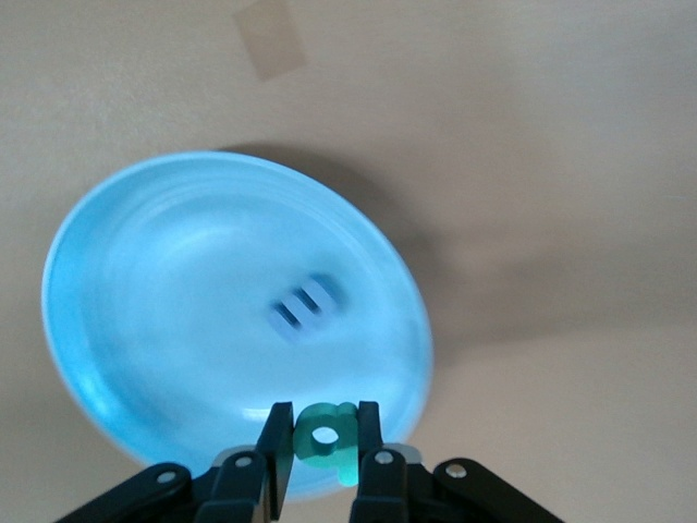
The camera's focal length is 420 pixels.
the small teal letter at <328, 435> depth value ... 6.0 inches
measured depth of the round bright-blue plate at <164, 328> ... 9.2 inches
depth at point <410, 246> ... 8.3 inches
